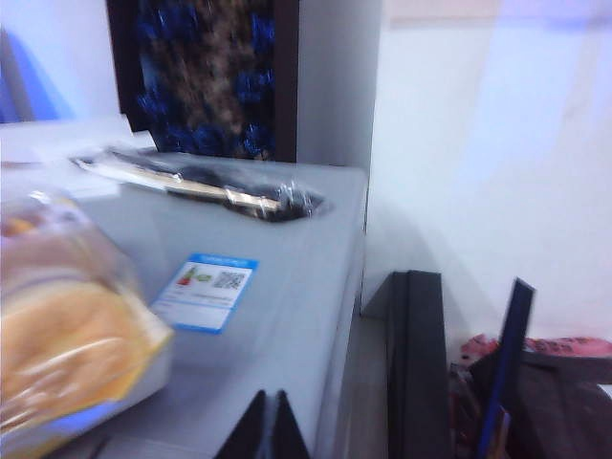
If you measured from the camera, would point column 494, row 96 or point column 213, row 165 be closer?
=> point column 213, row 165
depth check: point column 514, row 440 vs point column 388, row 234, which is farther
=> point column 388, row 234
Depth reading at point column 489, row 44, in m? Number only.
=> 0.429
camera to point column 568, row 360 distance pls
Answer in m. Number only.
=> 0.472
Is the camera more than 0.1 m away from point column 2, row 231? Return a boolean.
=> True
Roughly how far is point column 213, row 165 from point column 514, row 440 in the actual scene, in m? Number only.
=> 0.355
